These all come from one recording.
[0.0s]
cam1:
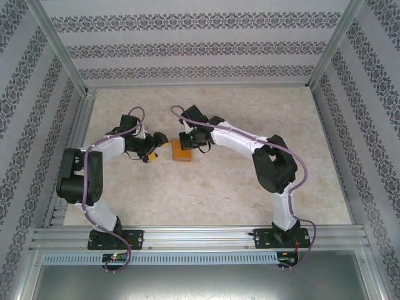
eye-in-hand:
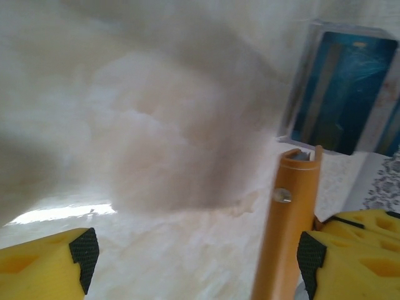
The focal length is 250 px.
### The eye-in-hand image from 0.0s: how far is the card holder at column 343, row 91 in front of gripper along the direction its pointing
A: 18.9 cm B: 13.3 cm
B: 13.3 cm

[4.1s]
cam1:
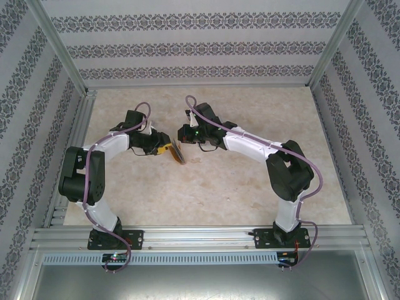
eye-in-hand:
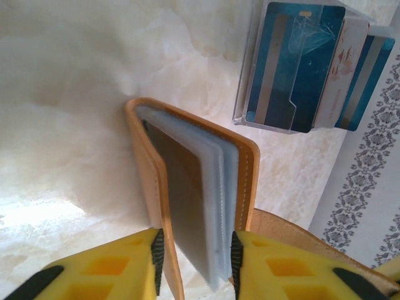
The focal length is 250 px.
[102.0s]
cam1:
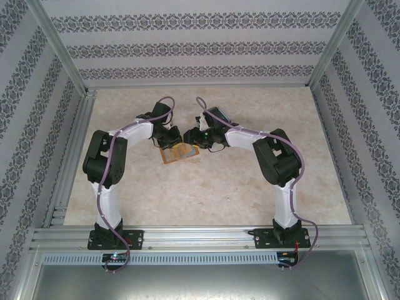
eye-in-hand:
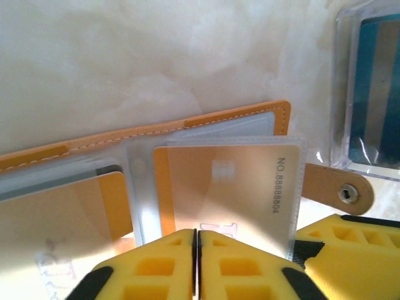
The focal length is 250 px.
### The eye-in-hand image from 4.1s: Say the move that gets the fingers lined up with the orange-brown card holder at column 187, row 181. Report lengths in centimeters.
Left: 0.4 cm, up: 1.6 cm.

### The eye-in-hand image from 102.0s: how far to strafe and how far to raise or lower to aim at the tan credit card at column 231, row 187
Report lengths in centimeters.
Right: 1.2 cm, up: 2.0 cm.

